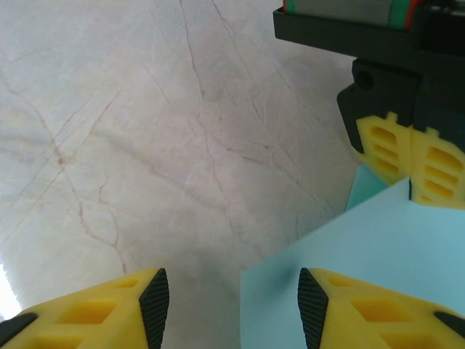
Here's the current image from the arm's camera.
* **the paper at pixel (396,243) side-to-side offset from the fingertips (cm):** right by 7.7
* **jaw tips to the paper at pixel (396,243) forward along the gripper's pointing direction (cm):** 3.8
